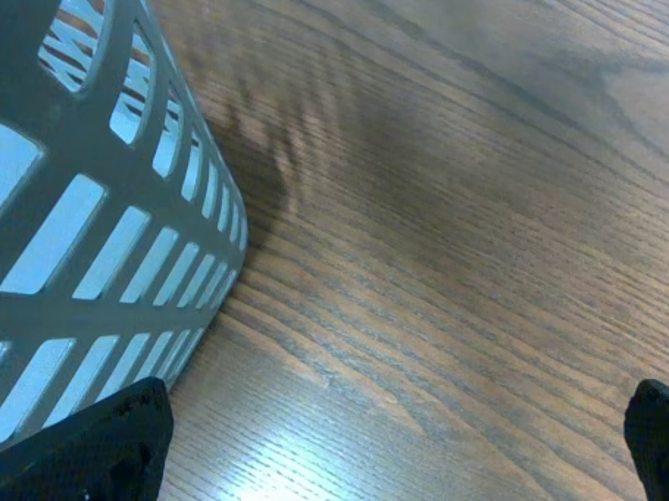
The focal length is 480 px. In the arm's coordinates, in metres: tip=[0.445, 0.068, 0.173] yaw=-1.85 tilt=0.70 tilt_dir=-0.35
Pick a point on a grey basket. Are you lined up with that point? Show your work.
Grey basket: at (86, 221)
Going straight down, the gripper lands at: (376, 375)
Offset right in the picture ≈ -0.065 m
Offset up in the picture ≈ 0.037 m
Picture right, in the arm's axes = (cos(yaw), sin(yaw)) = (cos(-1.85), sin(-1.85)) = (-0.276, -0.961)
Picture up, in the arm's axes = (-sin(yaw), cos(yaw)) = (0.961, -0.276)
Move = offset right × picture right + offset up × picture up = -0.065 × (-0.276, -0.961) + 0.037 × (0.961, -0.276) = (0.053, 0.052) m
Goal = tip + move = (0.445, 0.068) + (0.053, 0.052) = (0.498, 0.120) m
Length of the move = √(0.053² + 0.052²) = 0.074 m
Lined up (within 0.02 m)? 0.074 ≥ 0.02, so no
